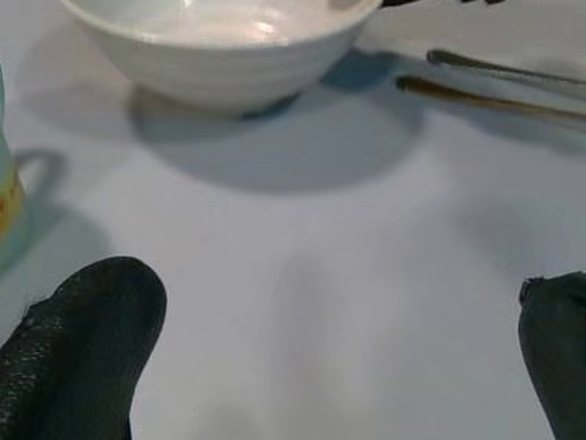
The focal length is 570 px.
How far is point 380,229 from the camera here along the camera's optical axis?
0.245 meters

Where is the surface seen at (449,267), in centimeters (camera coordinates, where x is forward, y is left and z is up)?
(23.1, -6.4, -1.9)

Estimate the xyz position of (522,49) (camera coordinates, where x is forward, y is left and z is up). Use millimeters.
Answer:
(366, -147, 109)

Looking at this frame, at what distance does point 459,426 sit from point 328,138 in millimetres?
157

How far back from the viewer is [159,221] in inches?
9.49

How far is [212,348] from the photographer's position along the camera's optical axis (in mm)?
198

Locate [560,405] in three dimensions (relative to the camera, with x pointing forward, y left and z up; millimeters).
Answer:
(87, -42, -29)

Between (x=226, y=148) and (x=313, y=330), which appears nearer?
(x=313, y=330)

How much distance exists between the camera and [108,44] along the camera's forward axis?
24.6 centimetres

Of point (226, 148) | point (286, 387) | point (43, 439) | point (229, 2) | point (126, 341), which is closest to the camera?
point (43, 439)

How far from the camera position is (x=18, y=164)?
26.2 centimetres

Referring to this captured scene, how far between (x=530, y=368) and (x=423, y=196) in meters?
0.171

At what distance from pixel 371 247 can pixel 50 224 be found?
0.439ft

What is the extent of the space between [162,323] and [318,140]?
20.1 cm

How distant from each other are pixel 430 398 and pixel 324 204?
0.100 meters

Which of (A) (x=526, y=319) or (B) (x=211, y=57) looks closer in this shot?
(A) (x=526, y=319)

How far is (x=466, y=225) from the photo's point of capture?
249mm

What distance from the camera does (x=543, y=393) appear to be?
9.3 cm

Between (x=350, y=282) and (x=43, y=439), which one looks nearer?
(x=43, y=439)

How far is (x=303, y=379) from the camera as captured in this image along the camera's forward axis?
0.192 metres

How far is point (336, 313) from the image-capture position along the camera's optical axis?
21.2 cm

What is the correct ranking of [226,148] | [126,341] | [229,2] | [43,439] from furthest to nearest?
[229,2], [226,148], [126,341], [43,439]

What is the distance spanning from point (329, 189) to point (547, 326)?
177 millimetres
